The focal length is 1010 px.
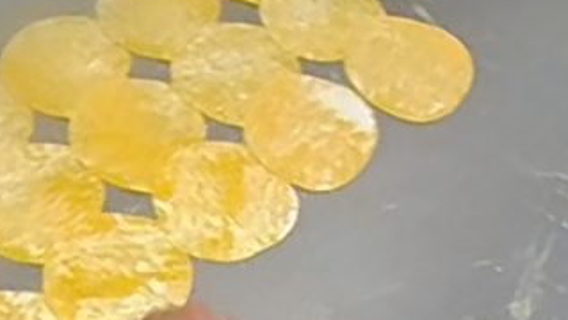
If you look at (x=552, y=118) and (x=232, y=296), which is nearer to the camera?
(x=232, y=296)

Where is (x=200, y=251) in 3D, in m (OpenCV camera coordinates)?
(-0.050, 0.055, 0.604)

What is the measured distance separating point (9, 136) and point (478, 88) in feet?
0.99

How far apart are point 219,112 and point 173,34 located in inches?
2.88

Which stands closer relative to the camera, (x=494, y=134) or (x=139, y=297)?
(x=139, y=297)

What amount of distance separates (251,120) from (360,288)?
0.14m

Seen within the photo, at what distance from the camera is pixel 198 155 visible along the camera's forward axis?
63.8cm

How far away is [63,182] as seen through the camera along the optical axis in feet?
2.06

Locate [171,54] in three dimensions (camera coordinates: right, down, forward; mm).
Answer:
(-75, -71, 679)

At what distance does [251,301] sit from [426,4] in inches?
9.98

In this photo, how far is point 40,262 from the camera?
59.8 centimetres

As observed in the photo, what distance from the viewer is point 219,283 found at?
593mm

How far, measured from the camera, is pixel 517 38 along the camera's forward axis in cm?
68.3

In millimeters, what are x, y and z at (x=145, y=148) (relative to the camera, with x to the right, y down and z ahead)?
(-87, -7, 641)

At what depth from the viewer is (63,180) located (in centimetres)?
62.9

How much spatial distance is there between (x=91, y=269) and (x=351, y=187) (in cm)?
16.4

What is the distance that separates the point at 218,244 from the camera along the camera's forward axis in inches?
23.86

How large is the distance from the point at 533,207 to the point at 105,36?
30.4 cm

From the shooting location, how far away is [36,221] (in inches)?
24.15

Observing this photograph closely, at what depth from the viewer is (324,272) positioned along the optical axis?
0.59 m
